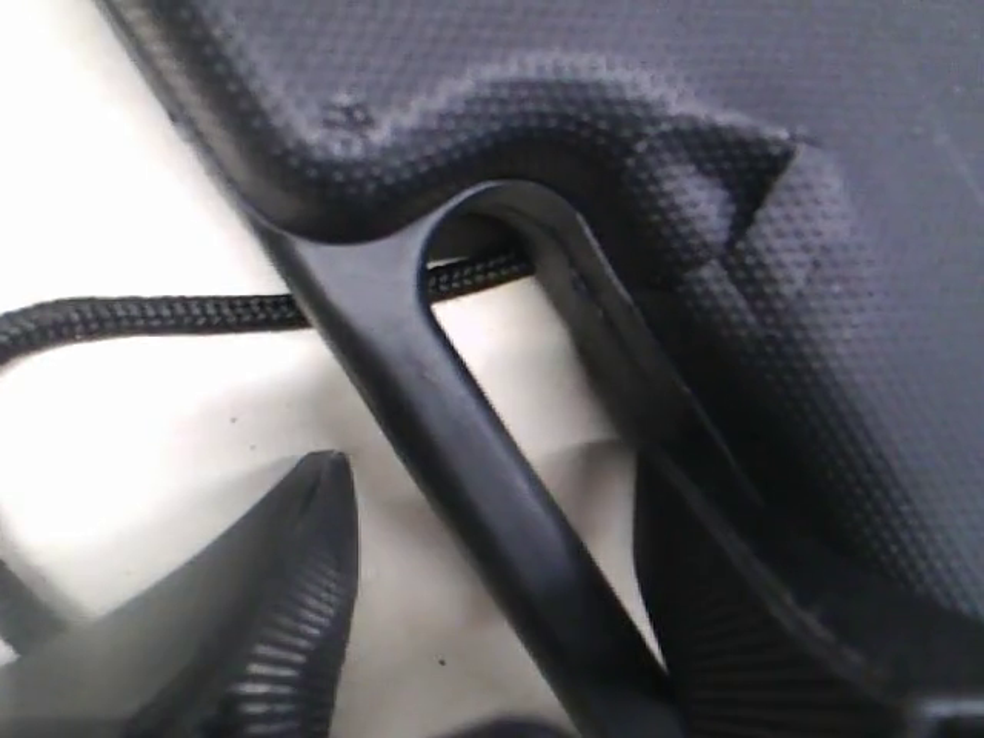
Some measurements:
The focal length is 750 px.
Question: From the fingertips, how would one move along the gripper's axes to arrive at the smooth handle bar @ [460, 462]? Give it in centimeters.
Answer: left: 0.5, up: 2.4, back: 1.8

